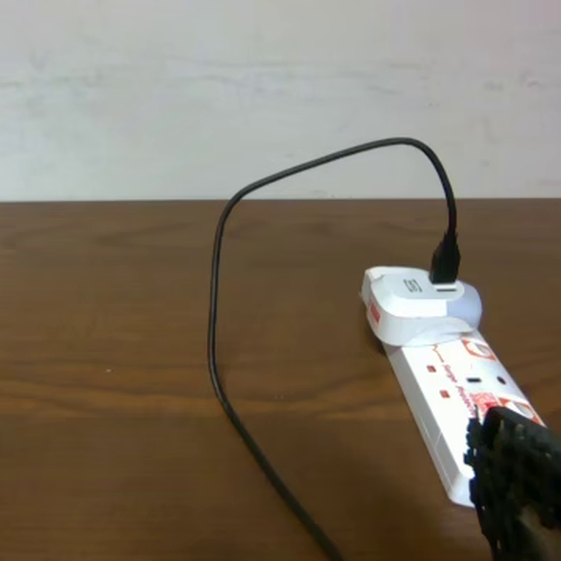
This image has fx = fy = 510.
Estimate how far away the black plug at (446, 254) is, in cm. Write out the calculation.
Real span ≈ 3.6 cm
Edges: (441, 284), (451, 232)
Apparent span = √((451 - 441)² + (284 - 232)²) = 53 px
Distance = focal length × real span / apparent span = 510 × 3.6 / 53 = 34.6 cm
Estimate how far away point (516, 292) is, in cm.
42.6
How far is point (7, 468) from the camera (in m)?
0.29
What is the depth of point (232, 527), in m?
0.26
